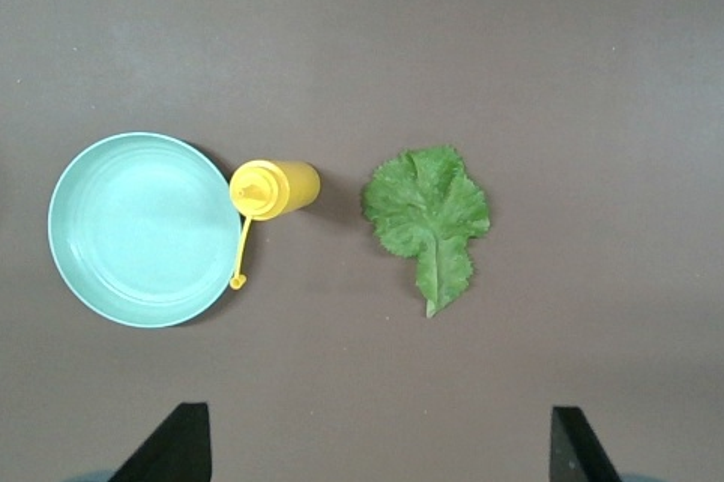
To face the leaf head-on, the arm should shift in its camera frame up.
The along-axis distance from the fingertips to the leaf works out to 42.2 centimeters.
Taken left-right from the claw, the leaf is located 1.6 centimeters to the right.
